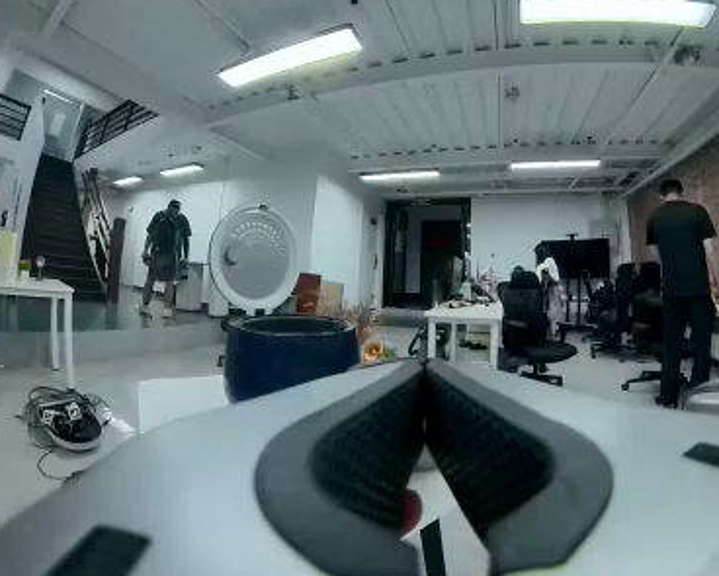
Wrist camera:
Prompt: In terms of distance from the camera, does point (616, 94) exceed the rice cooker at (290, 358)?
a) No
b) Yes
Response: b

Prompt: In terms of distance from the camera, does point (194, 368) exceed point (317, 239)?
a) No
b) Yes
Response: a

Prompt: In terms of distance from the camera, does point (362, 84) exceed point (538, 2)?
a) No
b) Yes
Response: b

